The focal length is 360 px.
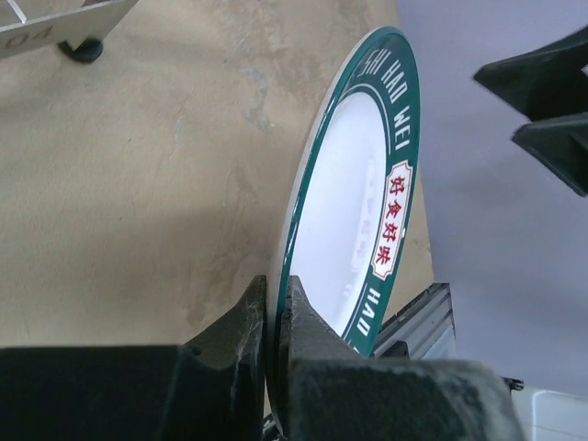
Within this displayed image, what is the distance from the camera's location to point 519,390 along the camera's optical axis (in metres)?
0.30

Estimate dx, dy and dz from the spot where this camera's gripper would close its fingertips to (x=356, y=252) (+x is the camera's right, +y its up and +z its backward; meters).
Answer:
(0.048, 0.005, -0.099)

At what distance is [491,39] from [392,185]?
0.42 m

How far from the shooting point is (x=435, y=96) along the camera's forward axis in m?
0.58

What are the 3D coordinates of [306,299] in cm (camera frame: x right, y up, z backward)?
(0.2, -2.4, -11.4)

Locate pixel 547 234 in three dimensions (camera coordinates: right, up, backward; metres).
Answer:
(0.364, -0.016, -0.518)

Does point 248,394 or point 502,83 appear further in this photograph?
point 502,83

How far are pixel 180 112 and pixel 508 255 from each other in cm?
52.7

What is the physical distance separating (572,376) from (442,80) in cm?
49.0

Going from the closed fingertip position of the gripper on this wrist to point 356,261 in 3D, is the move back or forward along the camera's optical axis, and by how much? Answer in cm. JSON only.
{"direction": "forward", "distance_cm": 10.1}

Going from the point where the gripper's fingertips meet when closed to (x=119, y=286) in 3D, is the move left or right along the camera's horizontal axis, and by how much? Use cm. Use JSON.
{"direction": "left", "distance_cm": 9.8}

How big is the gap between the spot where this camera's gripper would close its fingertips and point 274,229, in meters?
0.17

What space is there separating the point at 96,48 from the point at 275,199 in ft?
0.56

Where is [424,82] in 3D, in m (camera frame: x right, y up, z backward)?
(0.207, 0.232, -0.583)

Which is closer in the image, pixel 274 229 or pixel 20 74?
pixel 20 74

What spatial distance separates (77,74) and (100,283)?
0.394ft

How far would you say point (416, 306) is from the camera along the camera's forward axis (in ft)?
1.74

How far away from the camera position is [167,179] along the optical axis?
0.24 metres

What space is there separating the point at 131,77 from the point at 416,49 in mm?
504

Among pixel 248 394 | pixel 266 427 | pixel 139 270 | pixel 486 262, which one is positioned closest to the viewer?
pixel 248 394

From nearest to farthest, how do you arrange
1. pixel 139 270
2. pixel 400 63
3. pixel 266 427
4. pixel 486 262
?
1. pixel 266 427
2. pixel 400 63
3. pixel 139 270
4. pixel 486 262

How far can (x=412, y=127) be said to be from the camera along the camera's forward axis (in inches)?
9.15

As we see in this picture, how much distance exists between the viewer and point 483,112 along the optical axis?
541mm

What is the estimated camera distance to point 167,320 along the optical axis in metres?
0.23

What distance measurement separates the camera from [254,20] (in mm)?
317

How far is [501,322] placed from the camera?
575 mm

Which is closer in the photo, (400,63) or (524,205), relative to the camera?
(400,63)
